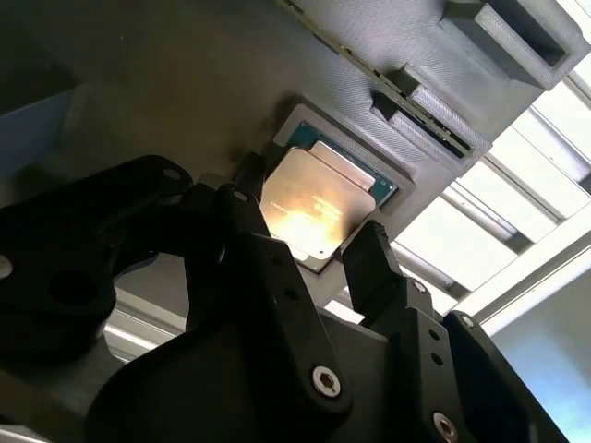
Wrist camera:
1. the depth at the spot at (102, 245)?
roughly 3.0 inches
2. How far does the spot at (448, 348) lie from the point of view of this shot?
roughly 3.5 inches
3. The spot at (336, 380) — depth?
roughly 2.5 inches
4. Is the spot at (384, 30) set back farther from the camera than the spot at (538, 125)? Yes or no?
no
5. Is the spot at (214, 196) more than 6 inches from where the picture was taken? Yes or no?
no
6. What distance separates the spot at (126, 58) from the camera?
roughly 5.1 inches
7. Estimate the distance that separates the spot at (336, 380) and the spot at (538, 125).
roughly 5.7 inches
